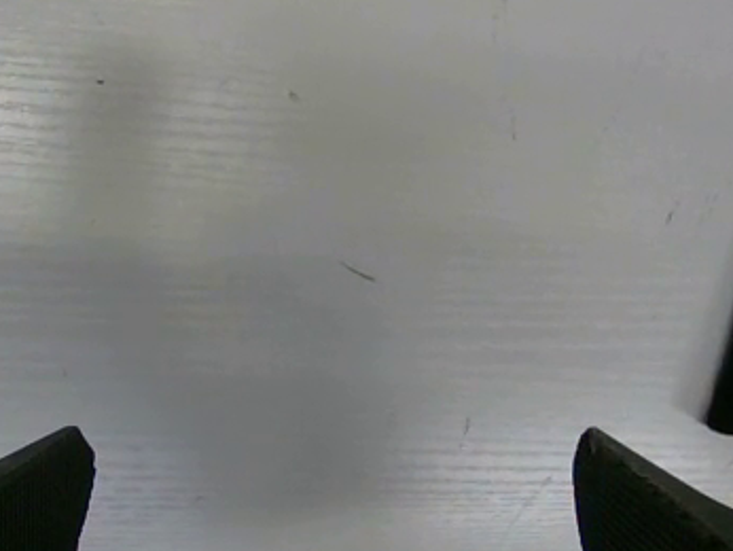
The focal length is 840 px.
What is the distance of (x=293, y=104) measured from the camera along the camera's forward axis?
25.2cm

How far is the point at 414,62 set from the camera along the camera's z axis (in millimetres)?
260

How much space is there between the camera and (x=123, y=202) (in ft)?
0.79

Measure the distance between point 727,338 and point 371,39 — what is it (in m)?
0.17

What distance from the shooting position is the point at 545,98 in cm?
27.5

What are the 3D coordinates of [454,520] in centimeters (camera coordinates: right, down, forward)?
(3.1, 8.7, 29.1)

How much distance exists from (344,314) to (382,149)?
0.174ft

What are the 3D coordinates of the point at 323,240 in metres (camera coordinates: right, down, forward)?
(-0.014, -0.010, 0.261)

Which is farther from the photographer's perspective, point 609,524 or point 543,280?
point 543,280

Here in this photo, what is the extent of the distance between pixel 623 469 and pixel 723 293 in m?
0.21

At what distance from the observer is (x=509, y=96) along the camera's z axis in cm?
27.1

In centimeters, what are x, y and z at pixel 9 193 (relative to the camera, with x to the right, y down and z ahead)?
(-9.9, -2.2, 23.3)

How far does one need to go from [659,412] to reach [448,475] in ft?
0.28

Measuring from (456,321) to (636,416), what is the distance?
8.4cm

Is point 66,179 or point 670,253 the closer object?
point 66,179

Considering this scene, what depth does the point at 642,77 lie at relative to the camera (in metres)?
0.28

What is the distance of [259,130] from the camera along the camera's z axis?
25.0cm

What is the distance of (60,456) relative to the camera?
0.446 feet

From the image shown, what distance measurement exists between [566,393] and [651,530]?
190mm

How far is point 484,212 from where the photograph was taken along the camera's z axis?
0.902 ft

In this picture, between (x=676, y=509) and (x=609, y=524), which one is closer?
(x=676, y=509)

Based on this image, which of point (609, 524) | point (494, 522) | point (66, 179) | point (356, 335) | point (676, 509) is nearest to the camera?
point (676, 509)

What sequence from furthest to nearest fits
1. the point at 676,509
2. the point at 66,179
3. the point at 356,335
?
the point at 356,335, the point at 66,179, the point at 676,509
